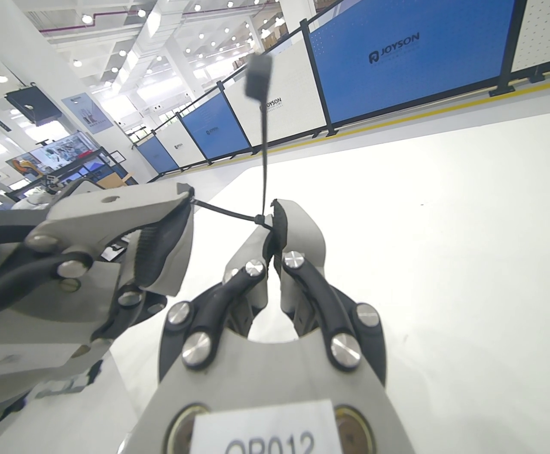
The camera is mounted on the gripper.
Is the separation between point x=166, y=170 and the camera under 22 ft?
Yes

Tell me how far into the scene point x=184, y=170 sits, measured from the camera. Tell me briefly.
Depth: 13.5 ft.

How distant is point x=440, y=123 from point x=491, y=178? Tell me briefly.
The distance is about 5.8 ft.

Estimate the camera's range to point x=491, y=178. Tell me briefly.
0.8 ft, roughly.

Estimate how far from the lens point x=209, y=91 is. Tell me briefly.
9.0 ft, roughly.

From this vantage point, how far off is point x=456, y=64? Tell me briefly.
I'd estimate 5.1 ft.

